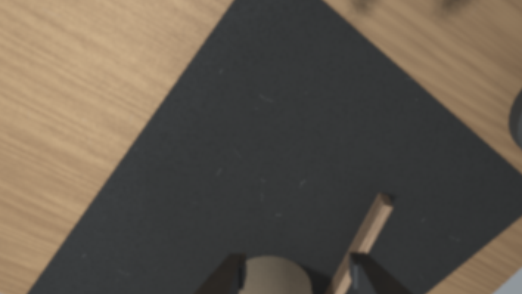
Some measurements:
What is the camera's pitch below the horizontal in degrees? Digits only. 64
